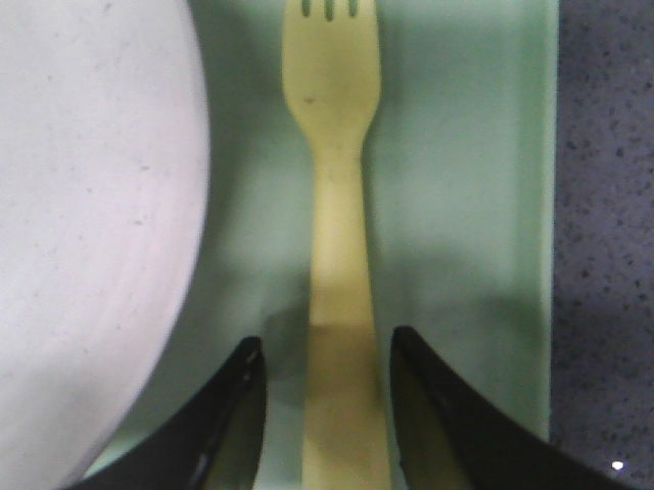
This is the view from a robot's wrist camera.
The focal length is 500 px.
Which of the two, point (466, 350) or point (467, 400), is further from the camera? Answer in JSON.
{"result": "point (466, 350)"}
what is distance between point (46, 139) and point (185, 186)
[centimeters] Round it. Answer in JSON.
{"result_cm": 4}
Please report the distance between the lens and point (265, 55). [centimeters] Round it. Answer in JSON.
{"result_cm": 13}
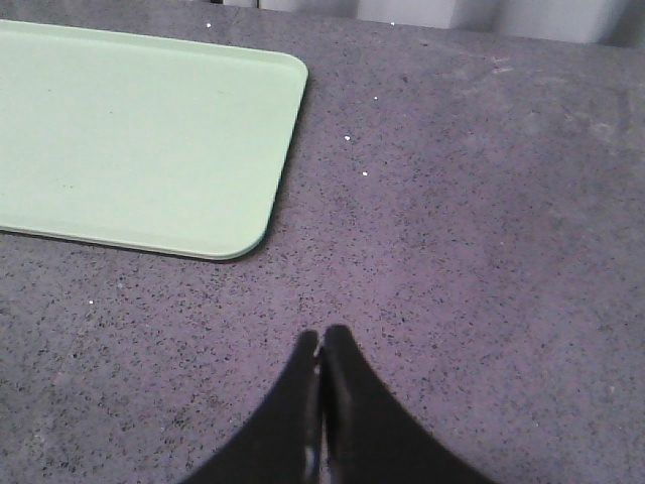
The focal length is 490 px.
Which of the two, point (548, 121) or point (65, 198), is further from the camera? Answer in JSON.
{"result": "point (548, 121)"}
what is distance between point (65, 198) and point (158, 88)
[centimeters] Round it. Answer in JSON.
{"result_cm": 15}
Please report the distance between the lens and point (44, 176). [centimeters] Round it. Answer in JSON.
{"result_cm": 41}
